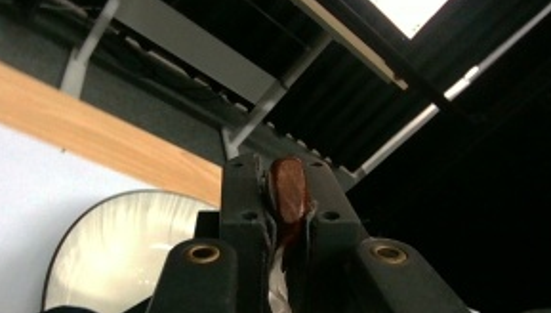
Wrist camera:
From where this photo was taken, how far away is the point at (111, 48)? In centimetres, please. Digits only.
186.5
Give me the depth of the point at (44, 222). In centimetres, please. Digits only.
20.5
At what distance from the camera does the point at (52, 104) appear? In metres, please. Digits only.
0.309
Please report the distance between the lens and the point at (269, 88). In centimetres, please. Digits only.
182.9
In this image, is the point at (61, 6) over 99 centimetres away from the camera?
yes
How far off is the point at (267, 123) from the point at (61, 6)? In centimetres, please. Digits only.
128.0
